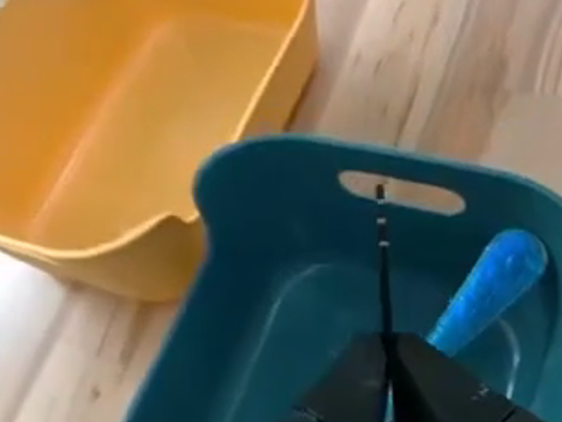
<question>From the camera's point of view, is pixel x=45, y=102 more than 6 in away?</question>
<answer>yes</answer>
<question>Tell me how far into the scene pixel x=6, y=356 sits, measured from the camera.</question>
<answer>11.9 in</answer>
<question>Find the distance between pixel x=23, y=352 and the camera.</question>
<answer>11.8 in</answer>
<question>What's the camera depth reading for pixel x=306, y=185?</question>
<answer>9.5 in</answer>
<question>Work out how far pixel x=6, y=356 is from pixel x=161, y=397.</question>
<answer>4.7 in</answer>
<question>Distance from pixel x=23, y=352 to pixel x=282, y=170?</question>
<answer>6.5 in</answer>
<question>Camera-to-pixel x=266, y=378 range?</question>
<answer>10.0 in</answer>
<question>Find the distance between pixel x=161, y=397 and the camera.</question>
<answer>8.8 in</answer>
